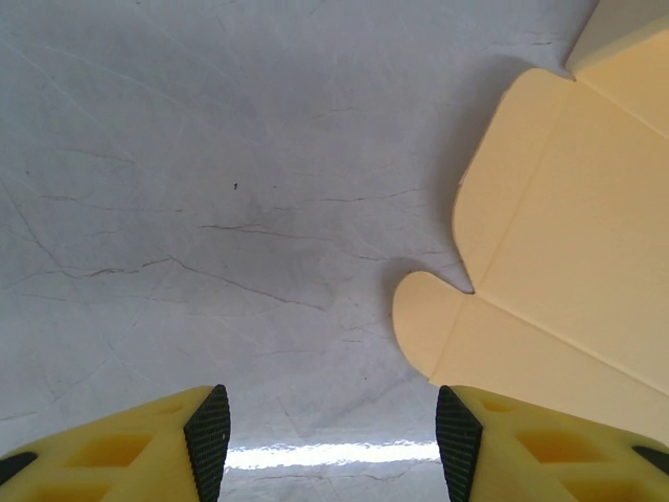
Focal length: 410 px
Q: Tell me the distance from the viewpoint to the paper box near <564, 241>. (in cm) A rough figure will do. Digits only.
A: 18
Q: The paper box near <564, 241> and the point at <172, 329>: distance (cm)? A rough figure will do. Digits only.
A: 16
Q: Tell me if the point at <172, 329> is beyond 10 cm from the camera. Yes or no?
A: Yes.
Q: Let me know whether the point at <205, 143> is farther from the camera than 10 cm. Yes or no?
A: Yes.
